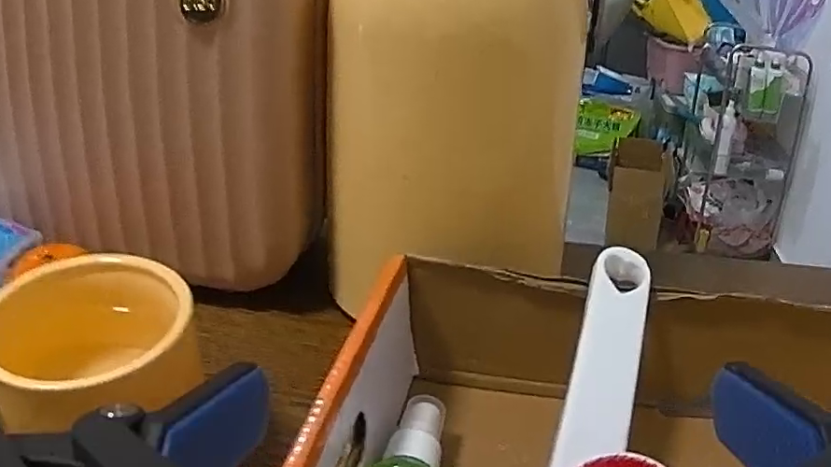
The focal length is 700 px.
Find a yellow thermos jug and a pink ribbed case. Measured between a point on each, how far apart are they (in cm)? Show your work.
Yellow thermos jug: pixel (458, 40), depth ≈ 31.7 cm
Pink ribbed case: pixel (105, 61), depth ≈ 32.1 cm
Offset in the image plane ≈ 18.8 cm
Depth offset = 32.1 - 31.7 = 0.4 cm
Total distance = √(offset in the image plane² + depth offset²) = √(18.8² + 0.4²) = 18.8 cm
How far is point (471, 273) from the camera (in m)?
0.314
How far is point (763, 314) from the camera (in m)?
0.307
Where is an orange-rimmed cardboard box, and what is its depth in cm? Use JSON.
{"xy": [486, 308], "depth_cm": 32.0}
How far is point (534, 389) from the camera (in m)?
0.334
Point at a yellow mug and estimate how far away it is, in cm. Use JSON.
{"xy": [77, 349], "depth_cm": 27.1}
